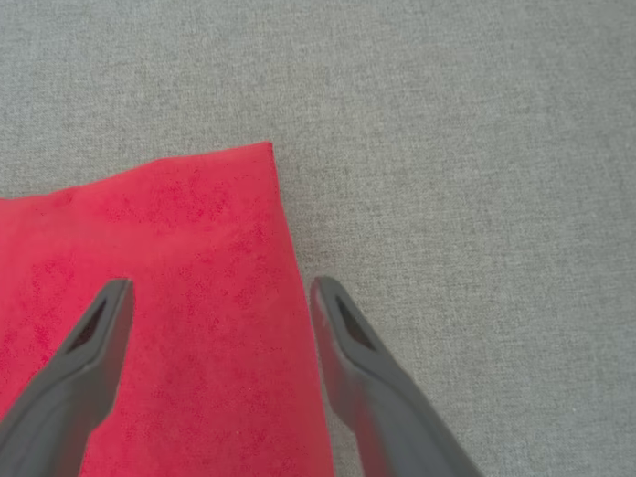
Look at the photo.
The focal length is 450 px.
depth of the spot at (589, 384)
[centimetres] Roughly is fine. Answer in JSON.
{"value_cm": 19}
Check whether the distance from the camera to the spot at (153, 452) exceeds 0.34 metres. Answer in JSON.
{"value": false}
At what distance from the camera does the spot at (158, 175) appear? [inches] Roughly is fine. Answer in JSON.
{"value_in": 7}
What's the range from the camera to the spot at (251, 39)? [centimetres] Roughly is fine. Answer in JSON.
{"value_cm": 22}
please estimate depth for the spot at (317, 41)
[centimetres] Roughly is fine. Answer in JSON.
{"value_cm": 22}
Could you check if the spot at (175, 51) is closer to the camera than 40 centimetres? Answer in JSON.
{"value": true}
